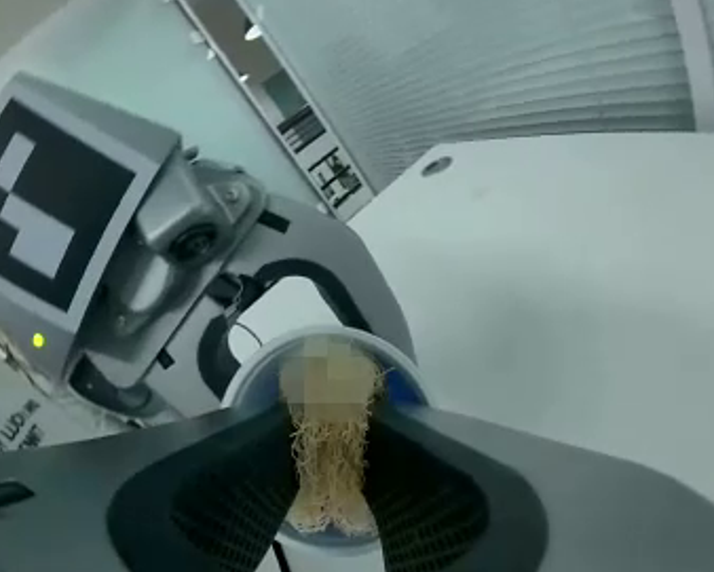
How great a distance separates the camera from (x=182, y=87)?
1.435m

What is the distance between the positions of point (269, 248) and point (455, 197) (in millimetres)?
390

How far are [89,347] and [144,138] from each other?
0.286 feet

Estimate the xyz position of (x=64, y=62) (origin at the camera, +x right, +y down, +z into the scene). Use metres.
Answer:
(-1.643, -1.192, 1.085)

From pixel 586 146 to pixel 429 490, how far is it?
1.480 feet

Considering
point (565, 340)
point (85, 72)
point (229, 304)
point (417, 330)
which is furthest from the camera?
point (85, 72)

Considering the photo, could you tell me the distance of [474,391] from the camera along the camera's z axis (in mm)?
244

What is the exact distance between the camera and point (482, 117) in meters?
0.552

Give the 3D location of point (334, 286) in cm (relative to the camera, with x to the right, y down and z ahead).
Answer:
(-0.9, 0.0, 13.4)

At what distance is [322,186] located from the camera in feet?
7.349

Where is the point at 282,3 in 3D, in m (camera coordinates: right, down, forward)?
(-0.207, -0.798, 0.674)

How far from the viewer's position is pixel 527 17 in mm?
330

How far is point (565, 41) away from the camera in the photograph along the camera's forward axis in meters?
0.320

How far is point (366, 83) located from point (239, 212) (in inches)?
31.37

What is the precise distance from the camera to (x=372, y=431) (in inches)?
4.05

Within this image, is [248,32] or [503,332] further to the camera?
[248,32]

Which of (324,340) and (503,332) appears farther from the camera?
(503,332)

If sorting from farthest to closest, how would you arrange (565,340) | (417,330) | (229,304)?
(417,330) > (565,340) > (229,304)

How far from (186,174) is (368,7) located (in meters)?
0.689

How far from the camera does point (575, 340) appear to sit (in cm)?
21.9

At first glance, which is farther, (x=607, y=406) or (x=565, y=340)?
(x=565, y=340)

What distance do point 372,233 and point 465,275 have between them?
8.51 inches

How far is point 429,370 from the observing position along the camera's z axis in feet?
0.925
